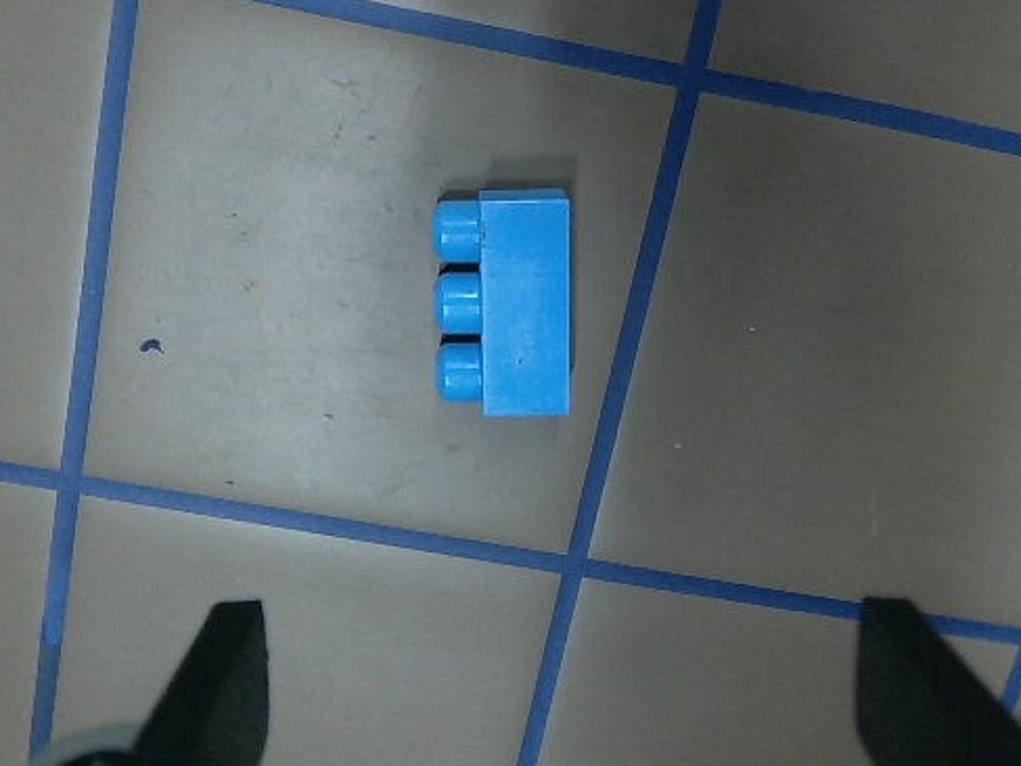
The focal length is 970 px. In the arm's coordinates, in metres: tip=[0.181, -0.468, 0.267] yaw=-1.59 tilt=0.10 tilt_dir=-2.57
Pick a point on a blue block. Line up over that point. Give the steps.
Blue block: pixel (503, 310)
Where the gripper would land: (493, 289)
Error right in the picture ≈ 0.003 m
Error up in the picture ≈ -0.010 m
Picture right, in the arm's axes = (cos(yaw), sin(yaw)) = (cos(-1.59), sin(-1.59)) = (-0.019, -1.000)
Picture up, in the arm's axes = (-sin(yaw), cos(yaw)) = (1.000, -0.019)
Move = error right × picture right + error up × picture up = 0.003 × (-0.019, -1.000) + (-0.010) × (1.000, -0.019) = (-0.010, -0.003) m
Goal = tip + move = (0.181, -0.468) + (-0.010, -0.003) = (0.171, -0.471) m
Distance to move = √((-0.010)² + (-0.003)²) = 0.010 m
Lined up to begin with (within 0.02 m)? 0.010 < 0.02, so yes
